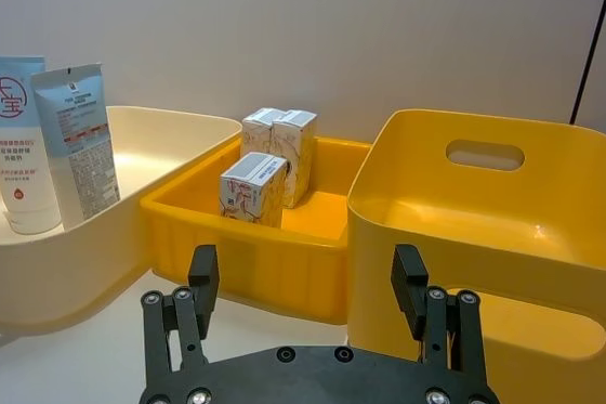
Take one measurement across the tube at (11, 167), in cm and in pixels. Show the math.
Real span: about 17.5 cm
Endpoints: (1, 57), (18, 232)
Apparent span = sqrt((18 - 1)^2 + (232 - 57)^2) = 176 px
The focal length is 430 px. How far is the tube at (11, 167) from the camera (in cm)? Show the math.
Depth = focal length * real span / apparent span = 430 * 17.5 / 176 = 42.8 cm
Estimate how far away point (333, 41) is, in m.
0.492
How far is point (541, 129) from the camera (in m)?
0.441
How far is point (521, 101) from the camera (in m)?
0.443
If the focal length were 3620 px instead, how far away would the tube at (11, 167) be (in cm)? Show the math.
Depth = focal length * real span / apparent span = 3620 * 17.5 / 176 = 359.9 cm
